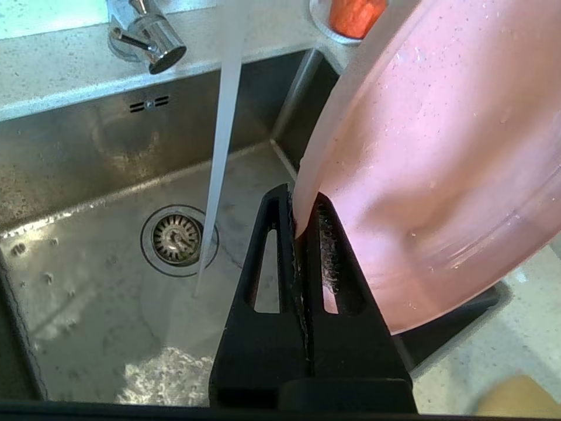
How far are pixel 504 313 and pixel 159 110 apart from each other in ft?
1.591

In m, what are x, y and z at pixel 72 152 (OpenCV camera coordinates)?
(-0.250, -0.070, 0.438)

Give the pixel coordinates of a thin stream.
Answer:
(225,146)

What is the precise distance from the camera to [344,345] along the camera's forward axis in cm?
7.9

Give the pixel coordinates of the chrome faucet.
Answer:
[146,34]

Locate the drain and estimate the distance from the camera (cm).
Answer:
(177,236), 54.6 cm

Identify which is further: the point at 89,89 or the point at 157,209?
the point at 157,209

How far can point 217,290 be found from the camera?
1.736ft

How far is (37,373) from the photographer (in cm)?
41.0

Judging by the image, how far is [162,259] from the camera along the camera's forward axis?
0.523 m

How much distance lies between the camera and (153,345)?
469mm

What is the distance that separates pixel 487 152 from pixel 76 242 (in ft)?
1.617

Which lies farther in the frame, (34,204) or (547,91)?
(34,204)

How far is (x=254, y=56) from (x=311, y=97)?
0.115 metres

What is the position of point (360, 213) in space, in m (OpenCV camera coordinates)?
(0.035, 0.001, 0.169)

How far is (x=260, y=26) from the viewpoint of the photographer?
0.530 metres

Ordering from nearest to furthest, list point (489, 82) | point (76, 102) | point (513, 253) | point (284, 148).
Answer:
point (489, 82) → point (513, 253) → point (76, 102) → point (284, 148)

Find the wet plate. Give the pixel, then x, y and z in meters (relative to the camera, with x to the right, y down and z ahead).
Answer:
(463, 146), at (0.085, -0.030, 0.182)

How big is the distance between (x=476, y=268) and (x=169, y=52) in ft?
1.056

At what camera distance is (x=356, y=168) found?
153 mm

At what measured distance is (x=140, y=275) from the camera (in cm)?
50.3
